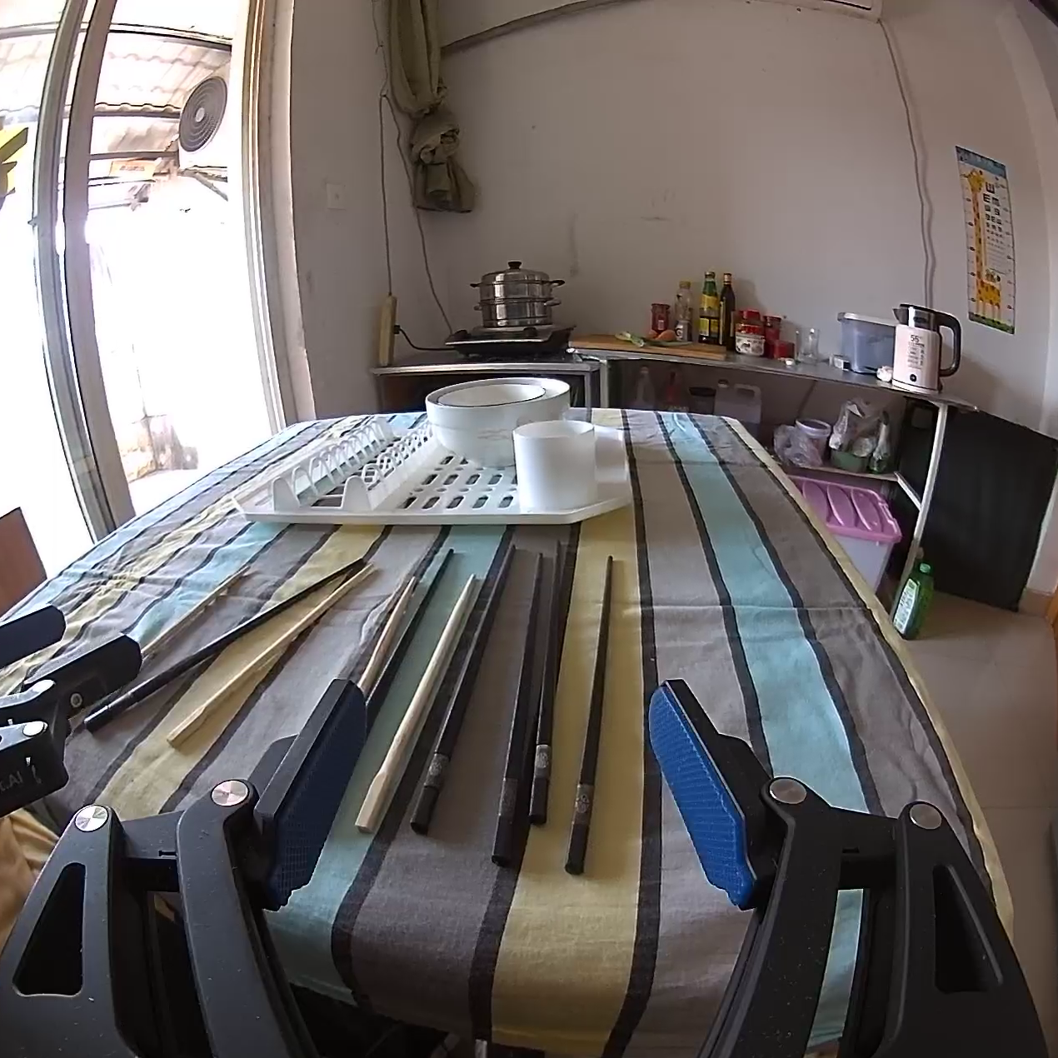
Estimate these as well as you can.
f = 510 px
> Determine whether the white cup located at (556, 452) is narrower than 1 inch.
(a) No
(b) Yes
a
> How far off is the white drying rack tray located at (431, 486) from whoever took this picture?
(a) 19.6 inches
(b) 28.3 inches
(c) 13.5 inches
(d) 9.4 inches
a
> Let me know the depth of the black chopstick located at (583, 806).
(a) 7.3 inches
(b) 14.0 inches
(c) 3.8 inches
a
